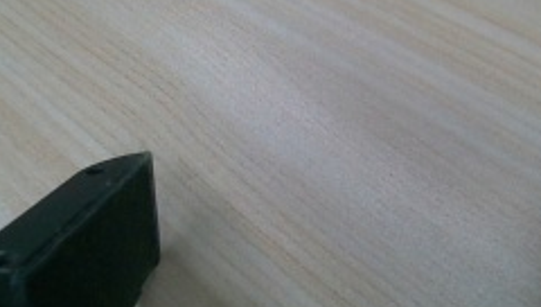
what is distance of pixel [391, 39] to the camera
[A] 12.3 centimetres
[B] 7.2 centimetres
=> A
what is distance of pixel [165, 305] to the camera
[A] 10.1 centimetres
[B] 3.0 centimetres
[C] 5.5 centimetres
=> A
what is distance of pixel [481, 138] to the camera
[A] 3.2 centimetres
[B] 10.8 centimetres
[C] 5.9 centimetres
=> B
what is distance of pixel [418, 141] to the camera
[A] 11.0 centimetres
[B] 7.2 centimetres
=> A
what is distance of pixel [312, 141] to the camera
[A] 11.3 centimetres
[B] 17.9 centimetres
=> A
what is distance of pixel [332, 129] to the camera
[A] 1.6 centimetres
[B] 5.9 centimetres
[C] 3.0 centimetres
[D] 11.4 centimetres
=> D
